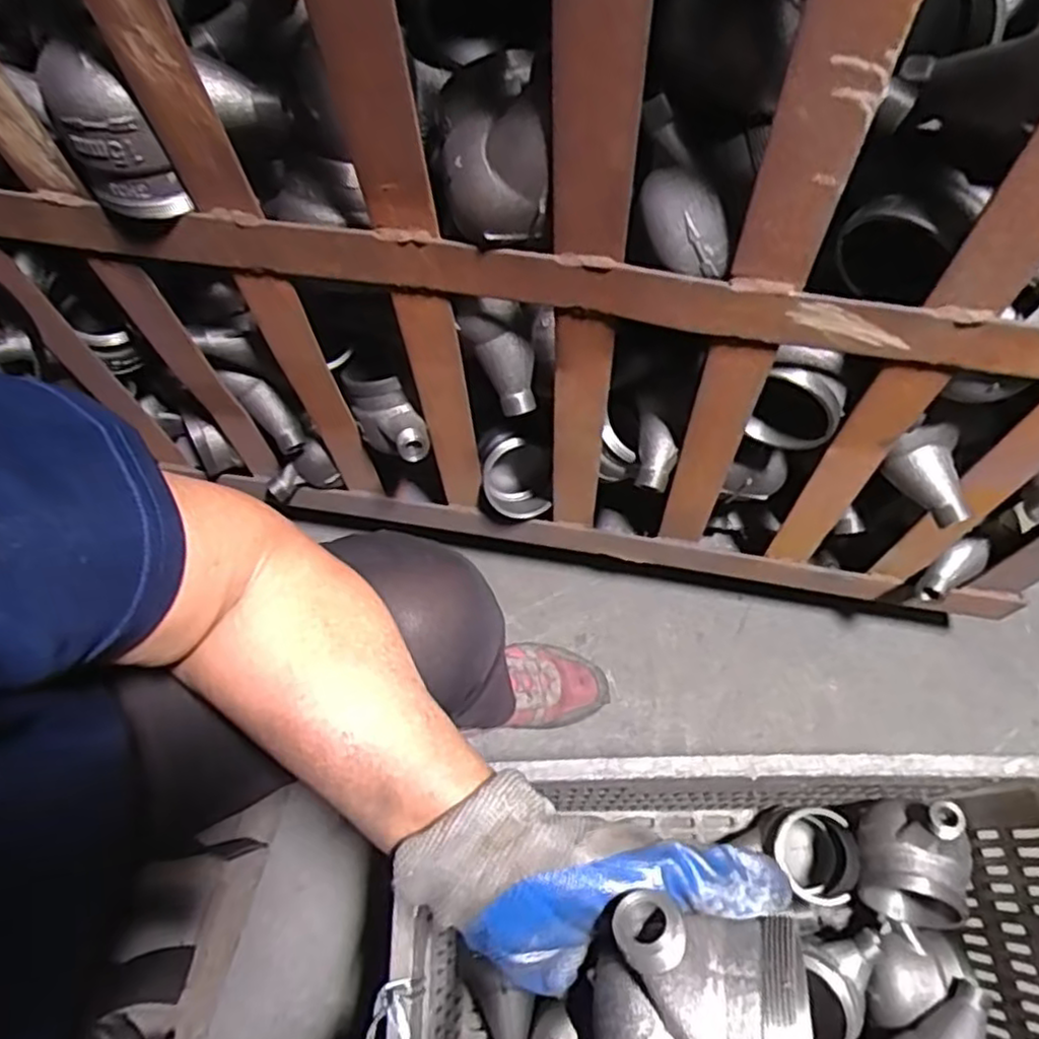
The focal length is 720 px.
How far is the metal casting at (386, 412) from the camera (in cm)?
62.2
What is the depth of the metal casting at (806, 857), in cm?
67.8
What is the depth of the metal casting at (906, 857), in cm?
59.1
